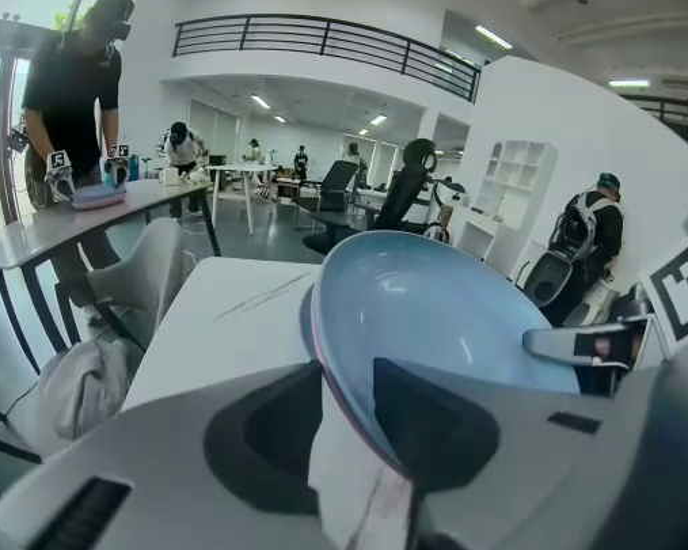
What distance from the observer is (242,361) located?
185 millimetres

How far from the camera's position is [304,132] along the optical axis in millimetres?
4612

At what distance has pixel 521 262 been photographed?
2103mm

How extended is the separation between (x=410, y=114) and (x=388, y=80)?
1315 millimetres

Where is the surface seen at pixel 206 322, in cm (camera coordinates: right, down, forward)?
(-15.9, 5.7, 21.1)

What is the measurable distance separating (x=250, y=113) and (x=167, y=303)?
630.7 cm

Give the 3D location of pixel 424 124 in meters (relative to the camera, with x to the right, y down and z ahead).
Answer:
(1.470, -2.733, 3.042)

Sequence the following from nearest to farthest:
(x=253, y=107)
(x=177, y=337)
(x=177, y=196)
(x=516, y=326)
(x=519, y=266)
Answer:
1. (x=516, y=326)
2. (x=177, y=337)
3. (x=177, y=196)
4. (x=519, y=266)
5. (x=253, y=107)

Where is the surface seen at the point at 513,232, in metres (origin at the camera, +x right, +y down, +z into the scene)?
(2.037, -0.478, 2.013)

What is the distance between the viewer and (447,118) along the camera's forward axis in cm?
308.5

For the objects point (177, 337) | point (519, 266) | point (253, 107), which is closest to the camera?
point (177, 337)

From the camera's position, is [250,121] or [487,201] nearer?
[487,201]

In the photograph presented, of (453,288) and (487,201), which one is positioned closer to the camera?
(453,288)

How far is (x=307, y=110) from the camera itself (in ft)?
14.128

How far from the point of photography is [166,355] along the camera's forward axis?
0.528 ft

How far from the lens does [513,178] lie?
207.3 cm

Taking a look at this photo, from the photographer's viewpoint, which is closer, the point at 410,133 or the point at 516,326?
the point at 516,326

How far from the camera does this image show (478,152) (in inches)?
111.94

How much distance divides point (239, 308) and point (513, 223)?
3.072 metres

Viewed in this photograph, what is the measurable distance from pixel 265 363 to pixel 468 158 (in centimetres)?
435.0

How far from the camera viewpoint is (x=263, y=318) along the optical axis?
0.787 ft

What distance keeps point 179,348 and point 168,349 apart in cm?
1.2

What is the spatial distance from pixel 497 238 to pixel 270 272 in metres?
2.617
